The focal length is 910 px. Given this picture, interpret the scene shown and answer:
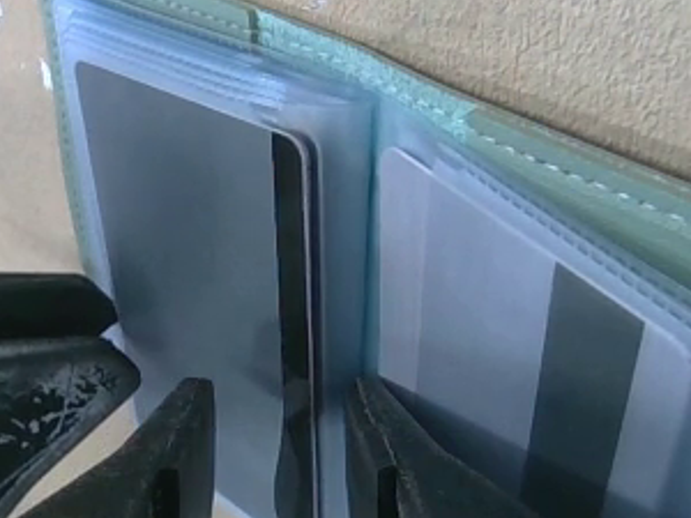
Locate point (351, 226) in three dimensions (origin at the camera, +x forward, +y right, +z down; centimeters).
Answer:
(12.9, 0.1, -0.4)

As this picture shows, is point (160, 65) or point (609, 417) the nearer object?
point (609, 417)

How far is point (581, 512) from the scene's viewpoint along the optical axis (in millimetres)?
113

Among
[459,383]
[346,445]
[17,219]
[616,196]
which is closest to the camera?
[616,196]

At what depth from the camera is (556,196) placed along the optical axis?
106 millimetres

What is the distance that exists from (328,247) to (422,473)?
4.1 cm

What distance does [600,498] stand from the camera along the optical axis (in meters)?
0.110

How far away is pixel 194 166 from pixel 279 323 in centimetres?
2.8

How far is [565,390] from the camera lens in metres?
0.108

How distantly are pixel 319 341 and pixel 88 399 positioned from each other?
0.051 metres

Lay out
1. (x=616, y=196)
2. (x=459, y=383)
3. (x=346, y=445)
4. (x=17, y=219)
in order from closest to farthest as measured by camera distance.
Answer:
(x=616, y=196), (x=459, y=383), (x=346, y=445), (x=17, y=219)

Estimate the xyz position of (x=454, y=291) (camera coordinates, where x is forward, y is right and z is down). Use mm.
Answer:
(118, 14, 4)

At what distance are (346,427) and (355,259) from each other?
32 millimetres

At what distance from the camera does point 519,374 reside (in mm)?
114

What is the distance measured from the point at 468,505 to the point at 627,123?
45mm

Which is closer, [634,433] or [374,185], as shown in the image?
[634,433]

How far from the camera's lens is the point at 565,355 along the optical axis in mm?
107

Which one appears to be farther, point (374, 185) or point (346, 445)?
point (346, 445)

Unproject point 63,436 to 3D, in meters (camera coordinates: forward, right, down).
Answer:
(0.163, -0.052, 0.033)

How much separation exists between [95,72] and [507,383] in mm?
84

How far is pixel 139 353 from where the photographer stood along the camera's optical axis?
7.25 inches

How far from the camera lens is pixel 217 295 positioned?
0.494 feet

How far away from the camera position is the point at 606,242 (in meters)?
0.102
